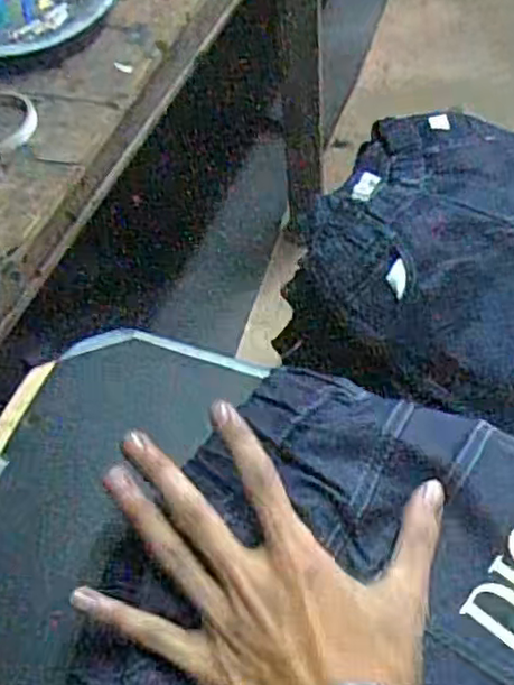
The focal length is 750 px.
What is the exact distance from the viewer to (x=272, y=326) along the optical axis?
1507 millimetres

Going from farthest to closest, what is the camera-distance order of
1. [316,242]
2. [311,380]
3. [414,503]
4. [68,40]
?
[316,242] > [68,40] > [311,380] > [414,503]

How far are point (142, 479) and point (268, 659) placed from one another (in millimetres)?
105

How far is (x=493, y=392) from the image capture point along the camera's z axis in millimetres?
890

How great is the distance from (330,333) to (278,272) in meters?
0.572

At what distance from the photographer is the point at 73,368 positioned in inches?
18.78

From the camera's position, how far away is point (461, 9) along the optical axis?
6.033 feet

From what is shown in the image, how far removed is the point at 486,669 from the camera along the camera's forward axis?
35.9 cm

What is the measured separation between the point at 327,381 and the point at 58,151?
14.77 inches

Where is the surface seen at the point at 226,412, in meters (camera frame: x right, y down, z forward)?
(-0.016, 0.037, 0.397)

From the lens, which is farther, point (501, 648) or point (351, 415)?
point (351, 415)

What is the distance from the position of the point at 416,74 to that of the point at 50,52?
1.396 m

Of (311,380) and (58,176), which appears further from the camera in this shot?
(58,176)

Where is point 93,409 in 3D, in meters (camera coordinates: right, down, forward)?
(-0.099, 0.041, 0.455)

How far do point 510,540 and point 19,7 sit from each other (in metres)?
0.709

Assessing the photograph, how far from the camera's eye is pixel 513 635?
0.363 meters

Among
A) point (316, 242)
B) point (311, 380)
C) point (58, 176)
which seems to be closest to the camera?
point (311, 380)

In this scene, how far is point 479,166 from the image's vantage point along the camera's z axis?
2.874 feet

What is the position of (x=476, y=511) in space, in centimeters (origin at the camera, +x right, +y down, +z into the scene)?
(11.7, 9.0, 39.7)

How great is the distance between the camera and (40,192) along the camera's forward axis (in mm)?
640

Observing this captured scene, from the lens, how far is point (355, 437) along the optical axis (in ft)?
1.361

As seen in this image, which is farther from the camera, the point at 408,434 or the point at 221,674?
the point at 408,434

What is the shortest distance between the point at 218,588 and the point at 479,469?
0.156 meters
